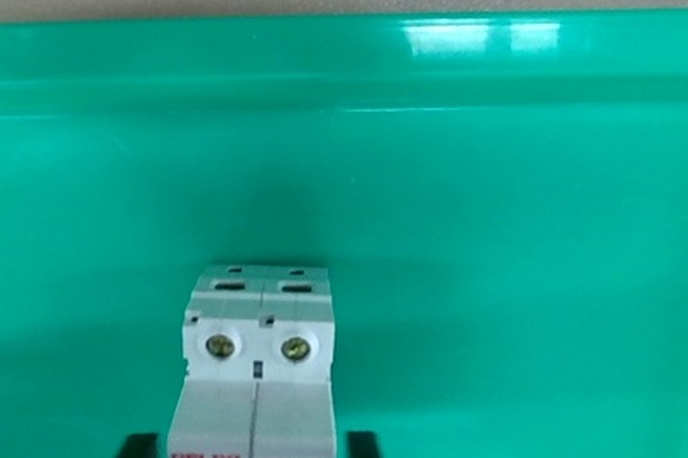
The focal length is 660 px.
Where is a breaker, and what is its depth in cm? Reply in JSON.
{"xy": [252, 413], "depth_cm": 14.5}
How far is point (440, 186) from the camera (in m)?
0.183
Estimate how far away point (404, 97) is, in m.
0.172
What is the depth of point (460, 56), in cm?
14.7
